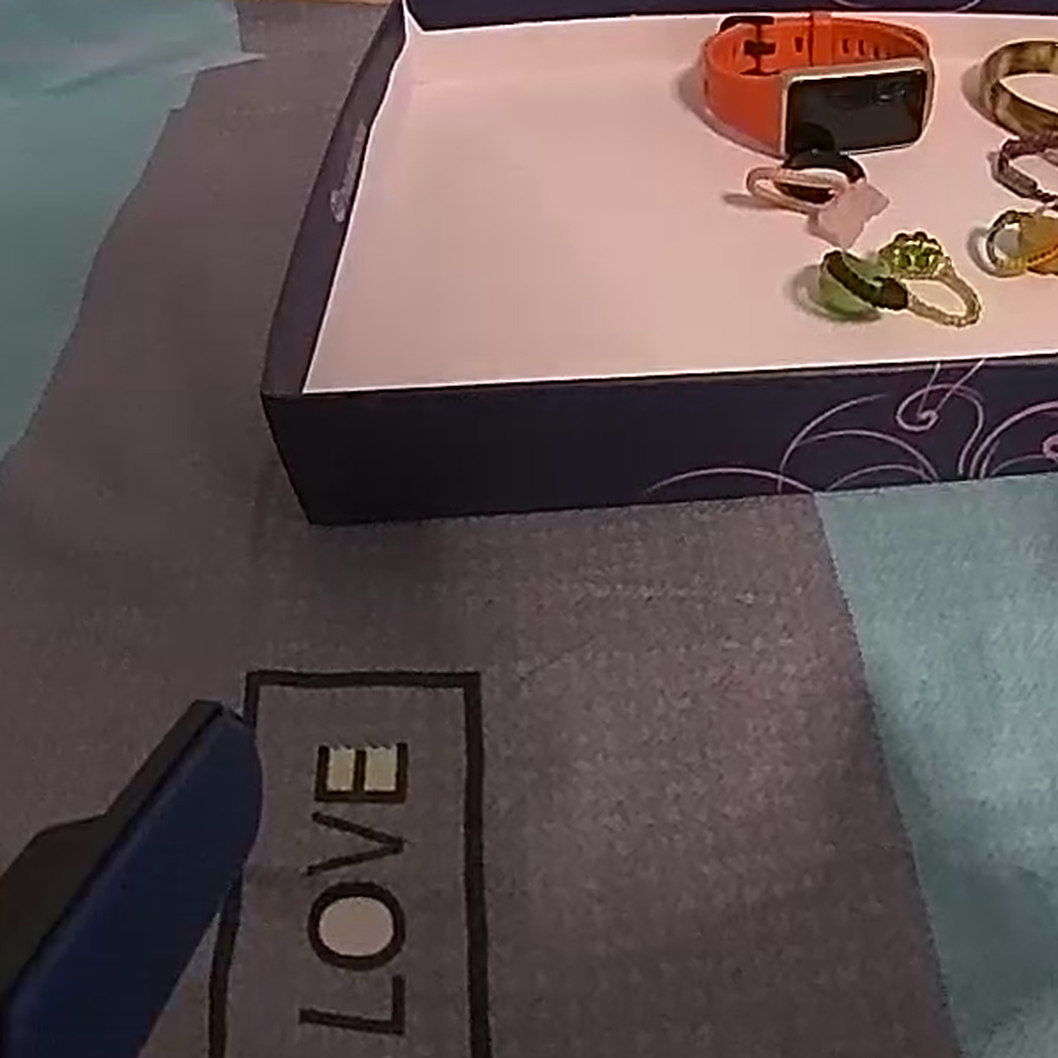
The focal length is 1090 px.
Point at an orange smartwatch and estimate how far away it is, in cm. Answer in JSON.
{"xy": [789, 82], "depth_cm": 27.0}
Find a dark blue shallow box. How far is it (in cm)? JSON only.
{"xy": [533, 289], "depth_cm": 24.3}
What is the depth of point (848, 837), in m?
0.151
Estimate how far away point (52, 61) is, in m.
0.364
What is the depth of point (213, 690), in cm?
16.6
